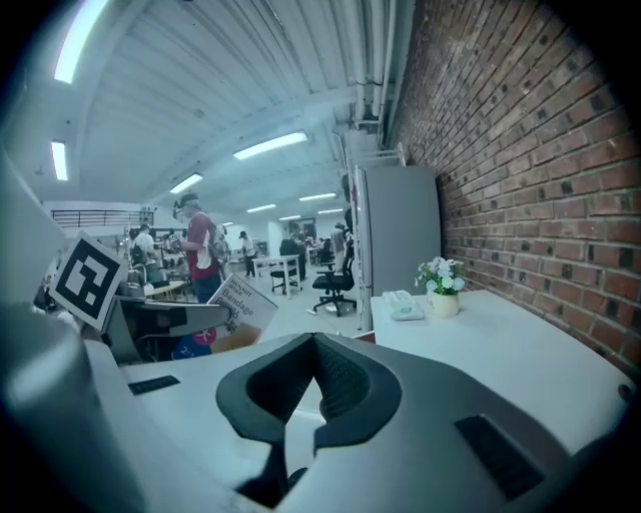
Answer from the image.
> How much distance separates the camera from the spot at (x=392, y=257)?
about 0.945 m
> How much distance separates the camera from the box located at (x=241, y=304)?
about 0.193 m
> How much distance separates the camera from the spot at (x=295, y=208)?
about 4.006 m
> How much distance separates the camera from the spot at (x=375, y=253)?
about 0.970 m
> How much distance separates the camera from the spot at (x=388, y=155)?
about 1.373 m
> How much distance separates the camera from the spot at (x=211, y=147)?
about 1.935 m
